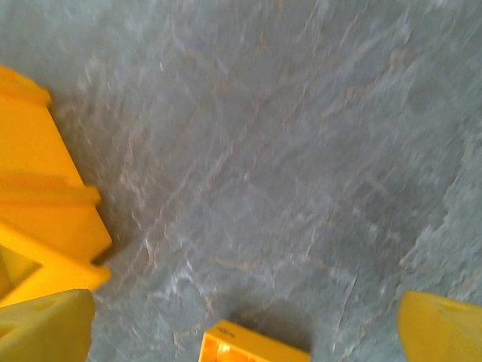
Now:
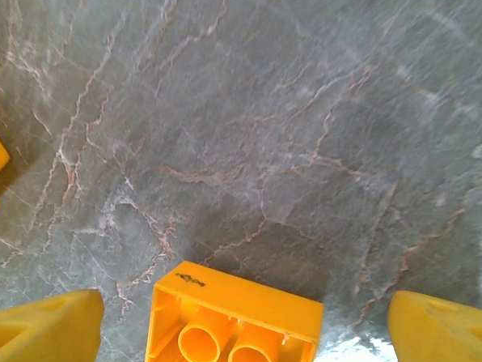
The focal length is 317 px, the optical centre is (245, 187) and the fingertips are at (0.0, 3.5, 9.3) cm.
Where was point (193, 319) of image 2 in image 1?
[226, 359]
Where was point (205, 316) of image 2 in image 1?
[234, 357]
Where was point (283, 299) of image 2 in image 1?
[285, 349]
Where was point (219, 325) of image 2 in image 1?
out of view
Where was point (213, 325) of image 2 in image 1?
out of view
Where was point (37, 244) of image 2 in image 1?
[121, 302]
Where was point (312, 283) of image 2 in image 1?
[305, 340]
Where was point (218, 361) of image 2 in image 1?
out of view
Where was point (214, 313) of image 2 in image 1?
[240, 355]
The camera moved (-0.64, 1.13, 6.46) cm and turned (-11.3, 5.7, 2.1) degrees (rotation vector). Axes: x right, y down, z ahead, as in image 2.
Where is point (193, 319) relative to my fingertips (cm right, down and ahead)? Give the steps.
Same point in image 1: (226, 359)
Lens distortion: small
Without the rotation = (226, 359) rotated by (11.3, -5.7, -2.1) degrees = (202, 287)
Parallax in y = 287 - 319 = -32 px
Pixels from centre = 287 - 187 = 100 px
Depth = (focal length * move down - pixels from centre * move ahead) / parallax = (317 * 1.13 - 100 * 6.46) / (-32) = (358.21 - 646) / (-32) = -287.79 / (-32) = 9.0 cm
Right of the camera = (x - centre x) * depth / focal length = (193 - 245) * 9.0 / 317 = -1.5 cm
Down from the camera = (y - centre y) * depth / focal length = (319 - 187) * 9.0 / 317 = 3.7 cm
Offset = (right, down, depth) - fingertips = (-1.5, 3.7, 9.0) - (0.0, 3.5, 9.3) = (-1.5, 0.2, -0.3) cm
Between the fingers? yes
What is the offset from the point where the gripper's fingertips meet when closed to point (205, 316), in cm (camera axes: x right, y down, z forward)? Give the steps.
Same point in image 1: (234, 357)
Lens distortion: small
Without the rotation = (234, 357) rotated by (11.3, -5.7, -2.1) degrees = (209, 285)
Parallax in y = 285 - 316 = -31 px
Pixels from centre = 285 - 187 = 98 px
Depth = (focal length * move down - pixels from centre * move ahead) / parallax = (317 * 1.13 - 98 * 6.46) / (-31) = (358.21 - 633.08) / (-31) = -274.87 / (-31) = 8.9 cm
Right of the camera = (x - centre x) * depth / focal length = (205 - 245) * 8.9 / 317 = -1.1 cm
Down from the camera = (y - centre y) * depth / focal length = (316 - 187) * 8.9 / 317 = 3.6 cm
Offset = (right, down, depth) - fingertips = (-1.1, 3.6, 8.9) - (0.0, 3.5, 9.3) = (-1.1, 0.1, -0.4) cm
Between the fingers? yes
